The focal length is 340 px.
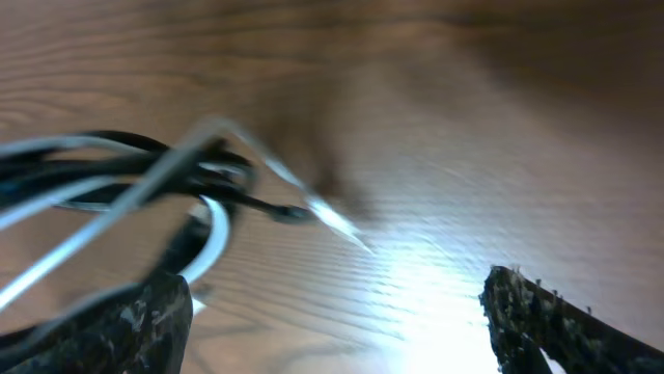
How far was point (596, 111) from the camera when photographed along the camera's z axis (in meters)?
0.146

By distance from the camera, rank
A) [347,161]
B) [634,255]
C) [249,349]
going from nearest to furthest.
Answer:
[634,255] < [347,161] < [249,349]

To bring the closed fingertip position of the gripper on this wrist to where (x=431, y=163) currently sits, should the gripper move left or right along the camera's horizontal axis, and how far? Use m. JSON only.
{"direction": "right", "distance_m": 0.055}

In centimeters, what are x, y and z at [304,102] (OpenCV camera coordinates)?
(-1.5, -5.2, 20.9)

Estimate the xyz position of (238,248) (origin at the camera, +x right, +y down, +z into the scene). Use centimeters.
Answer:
(-6.9, 4.8, 25.6)

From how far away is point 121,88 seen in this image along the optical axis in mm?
285

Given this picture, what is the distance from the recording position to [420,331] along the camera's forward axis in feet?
0.657

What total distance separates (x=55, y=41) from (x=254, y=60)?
0.239m

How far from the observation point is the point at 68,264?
379 millimetres

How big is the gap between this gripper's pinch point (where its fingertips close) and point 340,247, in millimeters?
121

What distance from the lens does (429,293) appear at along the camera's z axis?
194 mm

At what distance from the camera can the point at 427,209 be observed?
0.186 m

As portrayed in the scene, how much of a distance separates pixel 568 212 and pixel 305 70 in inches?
6.26

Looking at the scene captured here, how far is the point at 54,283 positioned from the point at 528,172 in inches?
19.93

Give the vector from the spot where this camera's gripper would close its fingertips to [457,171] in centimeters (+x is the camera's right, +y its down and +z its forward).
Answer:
(6.7, -4.2, 8.1)

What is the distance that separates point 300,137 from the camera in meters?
0.215

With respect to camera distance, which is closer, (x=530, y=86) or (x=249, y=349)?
(x=530, y=86)

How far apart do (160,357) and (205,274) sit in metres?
0.208

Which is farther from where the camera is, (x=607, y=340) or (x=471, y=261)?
(x=471, y=261)

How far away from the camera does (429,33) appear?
17.1cm

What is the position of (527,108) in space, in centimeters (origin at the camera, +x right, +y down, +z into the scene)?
(9.3, -3.6, 15.7)

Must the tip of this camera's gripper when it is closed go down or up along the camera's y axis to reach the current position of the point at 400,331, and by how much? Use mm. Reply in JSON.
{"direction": "down", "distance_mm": 55}

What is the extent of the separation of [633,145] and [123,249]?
15.12 inches

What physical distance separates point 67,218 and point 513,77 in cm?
43.1

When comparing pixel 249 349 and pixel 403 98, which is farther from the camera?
pixel 249 349

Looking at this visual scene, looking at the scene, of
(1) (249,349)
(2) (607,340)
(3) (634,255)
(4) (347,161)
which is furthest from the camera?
(1) (249,349)

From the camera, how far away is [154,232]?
298 mm
